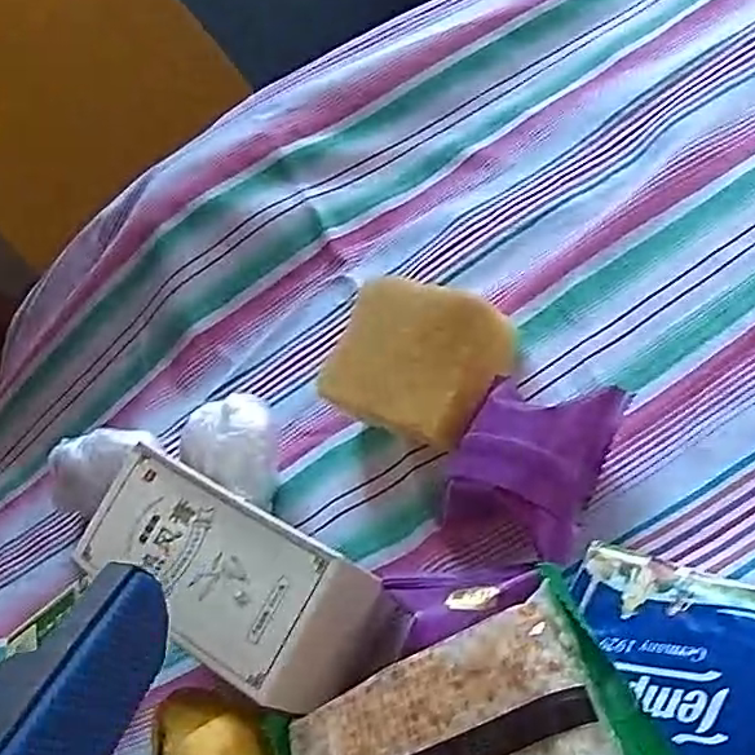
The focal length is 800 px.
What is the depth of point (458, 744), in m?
0.168
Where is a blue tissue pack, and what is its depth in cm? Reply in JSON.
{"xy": [720, 661], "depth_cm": 16.8}
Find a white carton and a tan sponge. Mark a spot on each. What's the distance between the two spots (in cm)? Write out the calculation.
White carton: at (268, 608), depth ≈ 21.9 cm
Tan sponge: at (419, 357), depth ≈ 27.6 cm
Gap across the image ≈ 8.3 cm
Depth gap = 27.6 - 21.9 = 5.7 cm
Straight-line distance = sqrt(gap across the image^2 + depth gap^2) = sqrt(8.3^2 + 5.7^2) = 10.1 cm
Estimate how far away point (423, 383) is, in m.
0.270
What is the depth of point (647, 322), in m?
0.276
